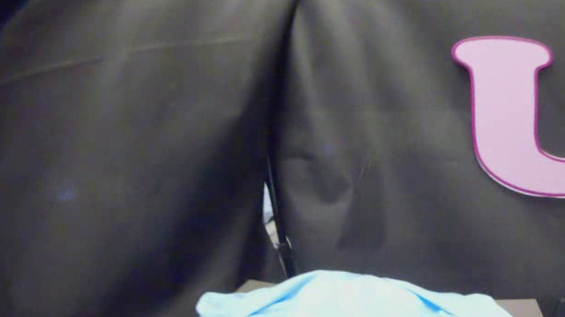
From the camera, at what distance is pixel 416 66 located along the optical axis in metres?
0.402

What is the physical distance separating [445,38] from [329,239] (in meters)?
0.404

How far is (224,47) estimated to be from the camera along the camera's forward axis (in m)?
0.378

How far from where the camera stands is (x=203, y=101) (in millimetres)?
360

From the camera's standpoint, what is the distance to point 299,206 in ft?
1.554

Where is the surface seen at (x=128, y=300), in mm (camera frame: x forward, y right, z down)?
(281, -192, 161)

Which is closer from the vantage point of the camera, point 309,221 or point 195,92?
point 195,92

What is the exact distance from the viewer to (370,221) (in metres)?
0.440

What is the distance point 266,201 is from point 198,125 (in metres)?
0.198

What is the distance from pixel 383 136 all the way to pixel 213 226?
0.908ft

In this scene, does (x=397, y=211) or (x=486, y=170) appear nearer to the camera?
(x=486, y=170)

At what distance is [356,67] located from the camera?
43.1 cm

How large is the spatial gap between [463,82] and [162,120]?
1.298 ft

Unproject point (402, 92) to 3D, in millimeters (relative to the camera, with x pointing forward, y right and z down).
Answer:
(414, 167, -118)

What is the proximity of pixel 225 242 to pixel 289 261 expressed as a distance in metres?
0.145

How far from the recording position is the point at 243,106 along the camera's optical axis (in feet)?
1.309

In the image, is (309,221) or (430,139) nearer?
(430,139)

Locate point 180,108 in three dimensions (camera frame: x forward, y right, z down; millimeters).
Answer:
(342, -123, -72)

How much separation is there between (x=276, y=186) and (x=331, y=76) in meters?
0.211

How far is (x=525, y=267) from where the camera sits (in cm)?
33.3

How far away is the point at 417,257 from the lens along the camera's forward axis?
42.8 cm
